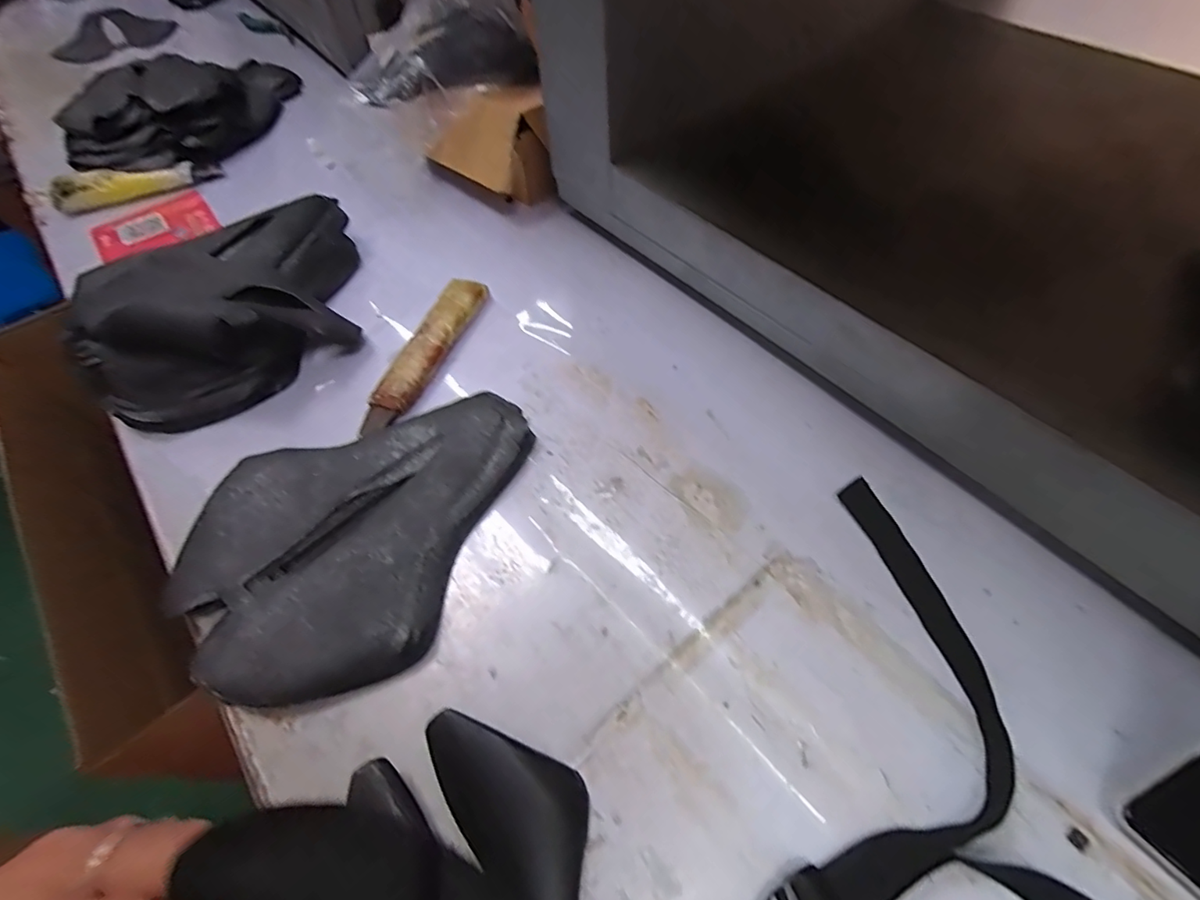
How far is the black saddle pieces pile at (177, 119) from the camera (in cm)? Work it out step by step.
Opposite edges: (56, 113), (298, 94)
Physical size ~ 30.6 cm
Apparent size = sqrt((298 - 56)**2 + (113 - 94)**2) = 243 px
Focal length ~ 540 px
Distance from the camera = focal length * physical size / apparent size = 540 * 30.6 / 243 = 68.0 cm
